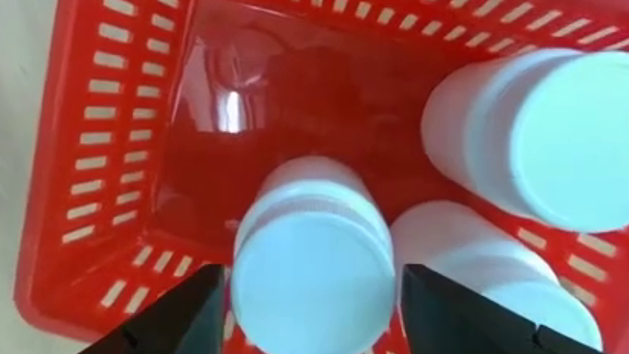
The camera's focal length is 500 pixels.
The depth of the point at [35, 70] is 167 mm.
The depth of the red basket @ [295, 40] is 165 mm.
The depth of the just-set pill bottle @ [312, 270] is 104 mm.
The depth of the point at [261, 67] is 166 mm.
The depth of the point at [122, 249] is 157 mm.
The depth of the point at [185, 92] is 167 mm.
